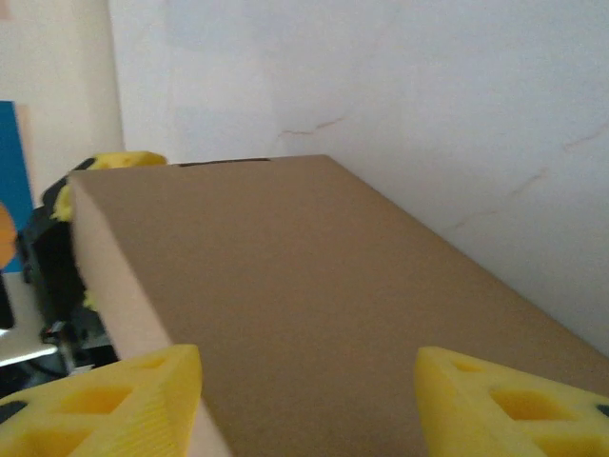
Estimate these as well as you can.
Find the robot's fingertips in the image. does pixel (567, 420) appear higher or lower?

In the image, pixel (567, 420) appears lower than the robot's fingertips.

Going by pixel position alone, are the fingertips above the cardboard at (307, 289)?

No.

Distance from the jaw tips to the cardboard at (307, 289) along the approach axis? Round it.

Estimated 2 in.

